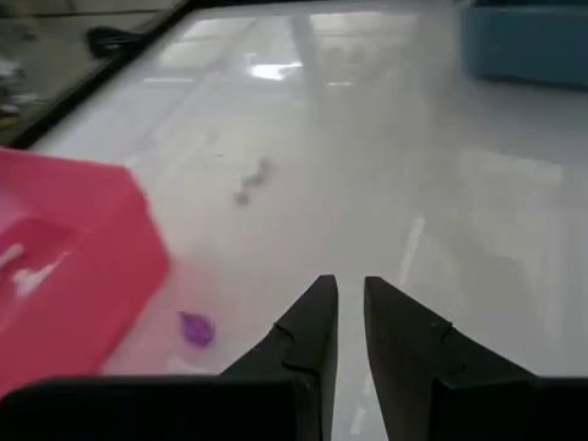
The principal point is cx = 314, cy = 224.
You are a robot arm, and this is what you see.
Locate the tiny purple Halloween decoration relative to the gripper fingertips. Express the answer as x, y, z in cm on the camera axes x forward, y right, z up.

(10.3, -7.3, -3.7)

